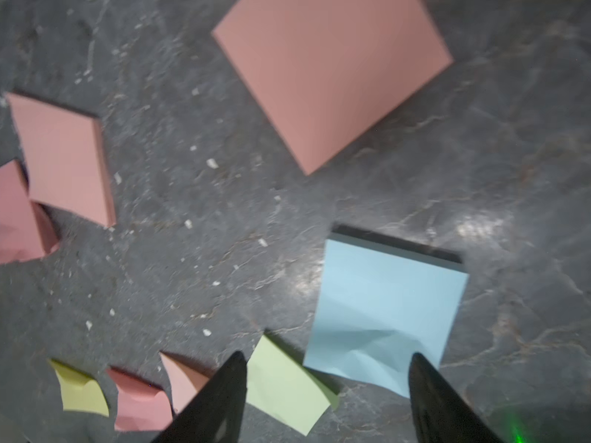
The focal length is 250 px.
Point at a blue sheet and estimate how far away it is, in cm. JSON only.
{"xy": [392, 292], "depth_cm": 14.8}
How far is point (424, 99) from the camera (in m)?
0.117
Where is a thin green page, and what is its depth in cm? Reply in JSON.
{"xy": [286, 391], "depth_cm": 21.7}
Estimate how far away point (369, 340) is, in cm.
15.8
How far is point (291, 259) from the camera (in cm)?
17.0
